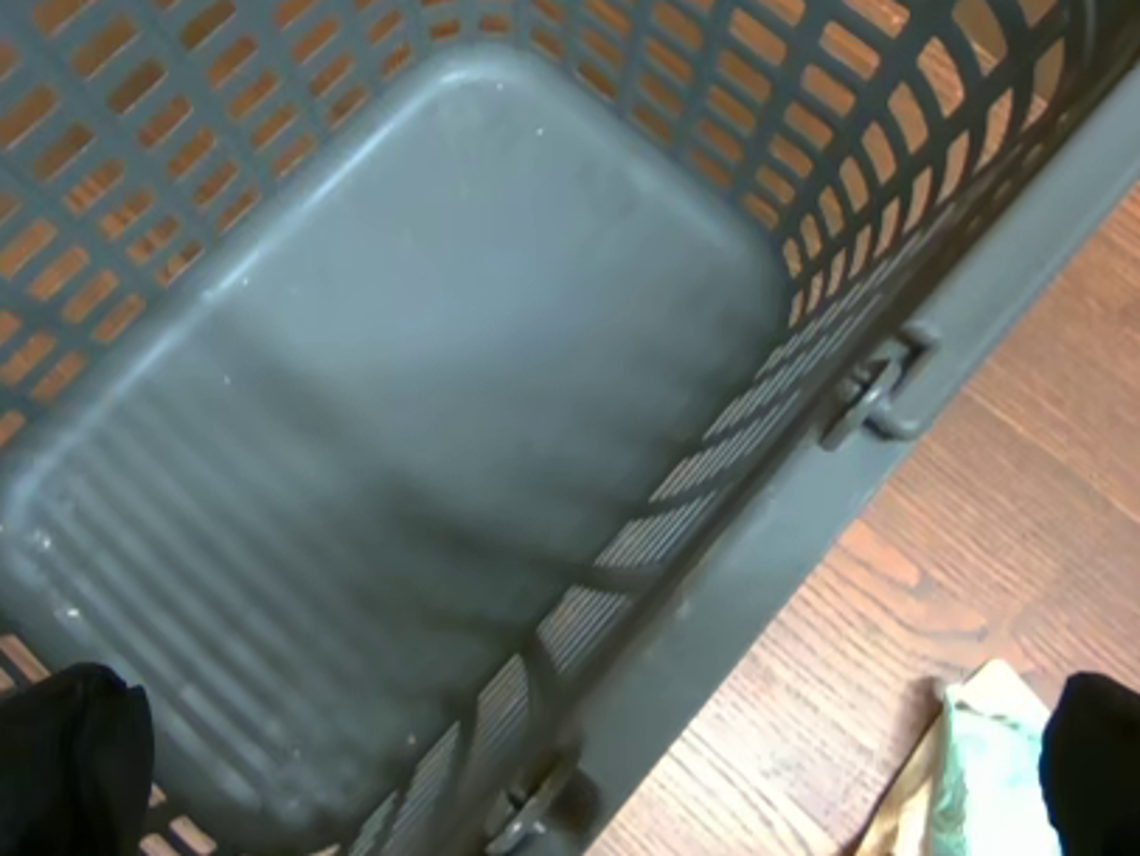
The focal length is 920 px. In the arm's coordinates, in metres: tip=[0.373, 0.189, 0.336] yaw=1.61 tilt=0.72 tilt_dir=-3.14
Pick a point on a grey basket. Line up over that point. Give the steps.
Grey basket: at (461, 453)
Spot straight below the gripper: (561, 696)
Gap right in the image ≈ -0.043 m
Gap up in the image ≈ 0.096 m
Image right, in the arm's axes = (cos(yaw), sin(yaw)) = (cos(1.61), sin(1.61)) = (-0.039, 0.999)
Image up, in the arm's axes = (-sin(yaw), cos(yaw)) = (-0.999, -0.039)
Move = gap right × image right + gap up × image up = -0.043 × (-0.039, 0.999) + 0.096 × (-0.999, -0.039) = (-0.094, -0.047) m
Goal = tip + move = (0.373, 0.189) + (-0.094, -0.047) = (0.279, 0.142) m
Distance to move = √((-0.094)² + (-0.047)²) = 0.105 m
Lined up before moving (within 0.02 m)? 0.105 ≥ 0.02, so no
